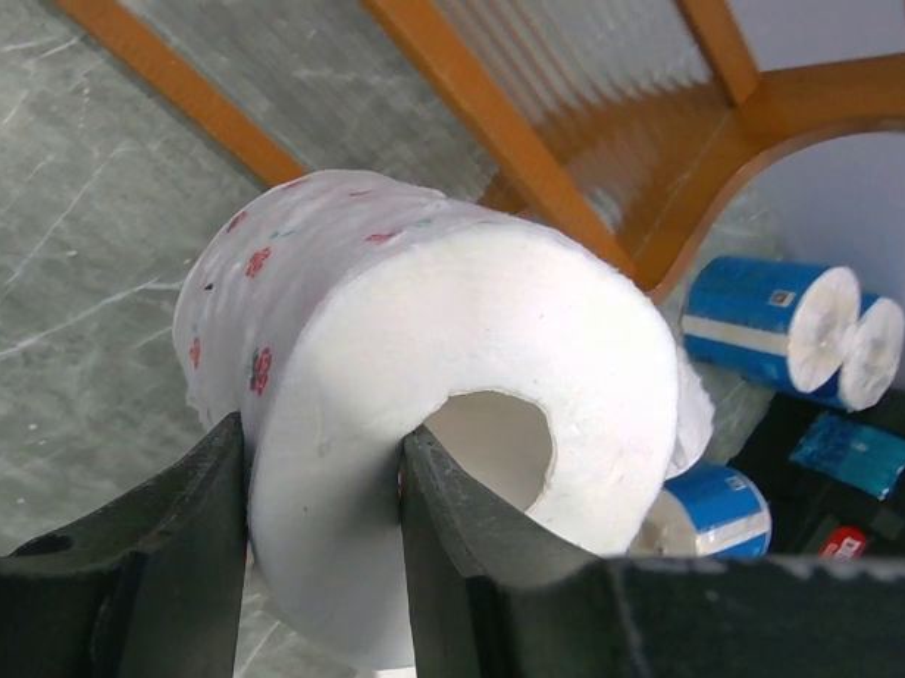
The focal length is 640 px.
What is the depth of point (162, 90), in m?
0.32
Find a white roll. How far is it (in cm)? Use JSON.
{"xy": [388, 308], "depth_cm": 11.9}
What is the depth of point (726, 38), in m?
0.31
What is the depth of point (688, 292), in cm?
60.5
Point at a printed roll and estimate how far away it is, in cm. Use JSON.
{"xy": [769, 319], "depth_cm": 54.0}
